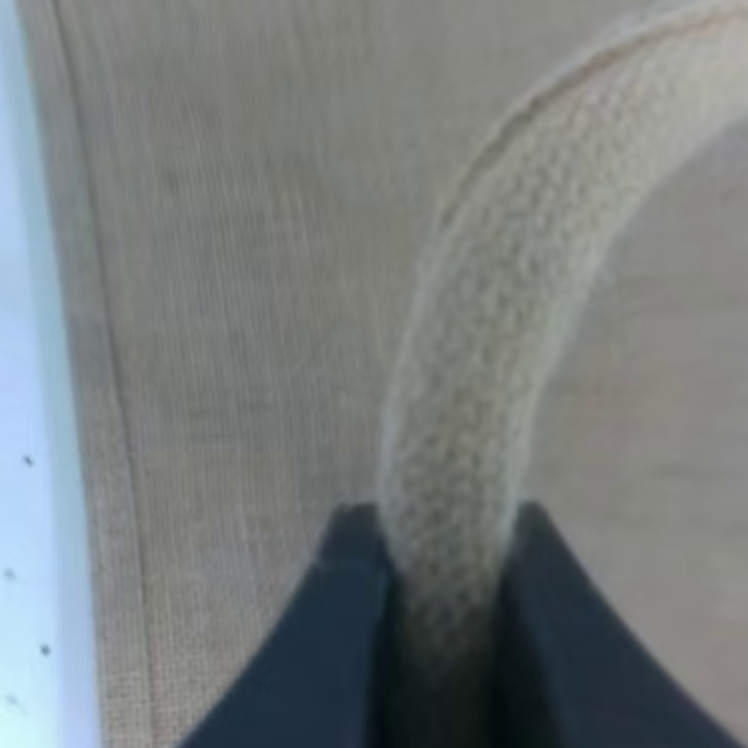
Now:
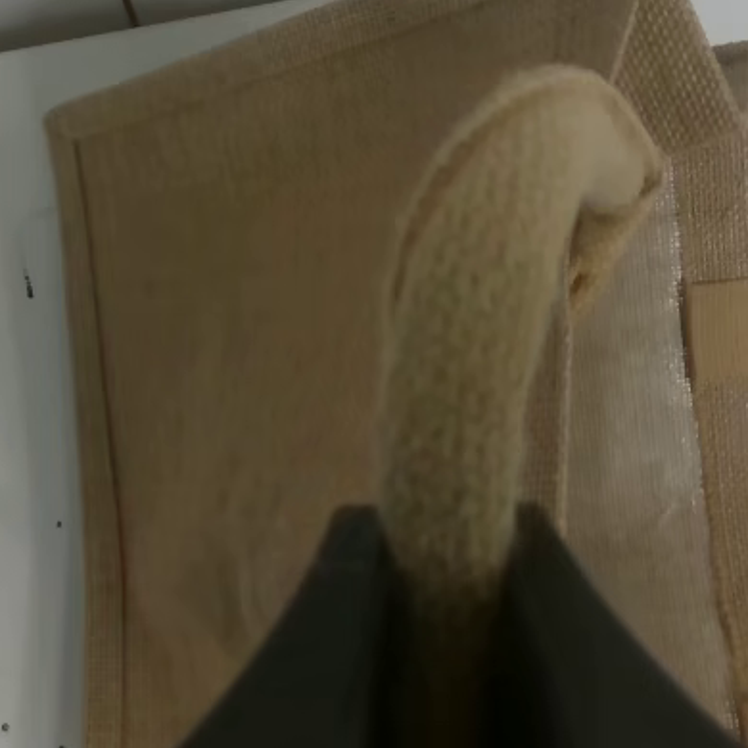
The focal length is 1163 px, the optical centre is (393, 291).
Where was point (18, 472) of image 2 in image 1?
[53, 344]
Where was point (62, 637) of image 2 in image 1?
[106, 548]
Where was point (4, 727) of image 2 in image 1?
[41, 644]
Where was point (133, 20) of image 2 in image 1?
out of view
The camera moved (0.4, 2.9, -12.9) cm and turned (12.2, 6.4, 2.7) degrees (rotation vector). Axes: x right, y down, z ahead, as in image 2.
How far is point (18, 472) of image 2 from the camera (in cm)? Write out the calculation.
Same point in image 1: (53, 344)
Lens distortion: small
Corrected for the turn = (53, 344) rotated by (-12.2, -6.4, -2.7) degrees = (-100, 627)
Disparity in y = 627 - 472 = 155 px
Pixels from centre = 627 - 291 = 336 px
Depth = (focal length * move down - pixels from centre * move ahead) / disparity = (1163 * 2.9 - 336 * (-12.9)) / 155 = (3372.7 - (-4334.4)) / 155 = 7707.1 / 155 = 49.7 cm
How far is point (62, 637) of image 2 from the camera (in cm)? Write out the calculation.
Same point in image 1: (106, 548)
Lens distortion: small
Corrected for the turn = (106, 548) rotated by (-12.2, -6.4, -2.7) degrees = (-45, 859)
Disparity in y = 859 - 637 = 222 px
Pixels from centre = 859 - 291 = 568 px
Depth = (focal length * move down - pixels from centre * move ahead) / disparity = (1163 * 2.9 - 568 * (-12.9)) / 222 = (3372.7 - (-7327.2)) / 222 = 10699.9 / 222 = 48.2 cm
